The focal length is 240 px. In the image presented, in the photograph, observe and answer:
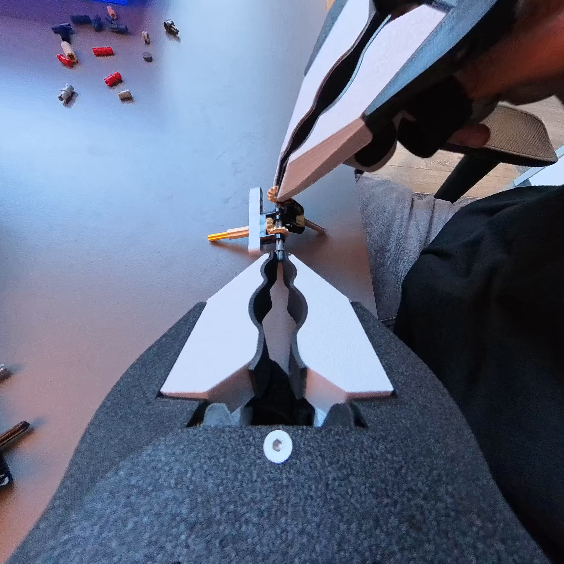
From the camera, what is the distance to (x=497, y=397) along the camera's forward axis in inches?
6.96

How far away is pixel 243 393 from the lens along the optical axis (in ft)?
0.227

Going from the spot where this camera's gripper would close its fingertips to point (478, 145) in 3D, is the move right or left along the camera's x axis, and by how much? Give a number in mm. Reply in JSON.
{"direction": "right", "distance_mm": 128}

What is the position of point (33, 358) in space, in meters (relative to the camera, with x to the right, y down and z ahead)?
(-0.136, 0.042, 0.129)

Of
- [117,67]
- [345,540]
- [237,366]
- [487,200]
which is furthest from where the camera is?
[487,200]

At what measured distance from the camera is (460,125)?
0.116m

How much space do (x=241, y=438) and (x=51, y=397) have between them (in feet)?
0.451

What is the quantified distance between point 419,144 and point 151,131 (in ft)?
0.656

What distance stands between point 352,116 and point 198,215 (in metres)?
0.118

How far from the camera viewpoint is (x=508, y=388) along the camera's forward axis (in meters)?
0.173

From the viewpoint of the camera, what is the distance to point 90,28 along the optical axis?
0.224 meters

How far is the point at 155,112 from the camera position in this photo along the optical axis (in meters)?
0.202

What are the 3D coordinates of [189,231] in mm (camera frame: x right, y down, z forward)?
(-66, -36, 169)

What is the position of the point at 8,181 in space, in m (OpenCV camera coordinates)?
(-0.187, -0.069, 0.161)

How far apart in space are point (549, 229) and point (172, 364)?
287 mm

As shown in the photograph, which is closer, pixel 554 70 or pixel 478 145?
pixel 554 70

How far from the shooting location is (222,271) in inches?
6.41

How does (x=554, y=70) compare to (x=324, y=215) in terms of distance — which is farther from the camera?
(x=324, y=215)

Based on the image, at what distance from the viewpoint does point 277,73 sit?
244mm

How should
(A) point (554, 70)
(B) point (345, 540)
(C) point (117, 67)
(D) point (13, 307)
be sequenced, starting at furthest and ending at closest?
(C) point (117, 67), (D) point (13, 307), (A) point (554, 70), (B) point (345, 540)

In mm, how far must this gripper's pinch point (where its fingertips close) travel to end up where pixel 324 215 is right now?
66

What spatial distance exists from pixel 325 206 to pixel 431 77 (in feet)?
0.350

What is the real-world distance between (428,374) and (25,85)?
1.092 ft

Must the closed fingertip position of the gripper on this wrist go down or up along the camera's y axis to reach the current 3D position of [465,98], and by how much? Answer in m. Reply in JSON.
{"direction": "up", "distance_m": 0.070}

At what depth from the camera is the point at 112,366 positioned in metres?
0.134

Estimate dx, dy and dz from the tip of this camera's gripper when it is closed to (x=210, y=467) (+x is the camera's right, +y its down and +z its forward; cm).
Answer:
(-1.4, 5.1, -10.6)

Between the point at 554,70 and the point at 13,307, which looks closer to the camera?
the point at 554,70
